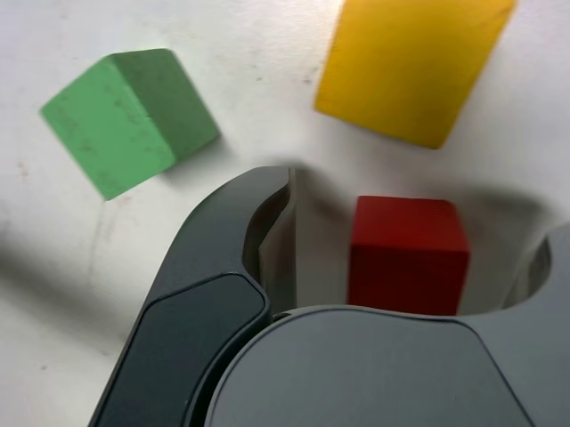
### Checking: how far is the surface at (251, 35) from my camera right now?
Roughly 13.2 cm from the viewpoint.

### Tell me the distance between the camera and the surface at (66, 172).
Depth: 18.9 cm.

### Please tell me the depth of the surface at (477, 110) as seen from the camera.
Roughly 12.1 cm.

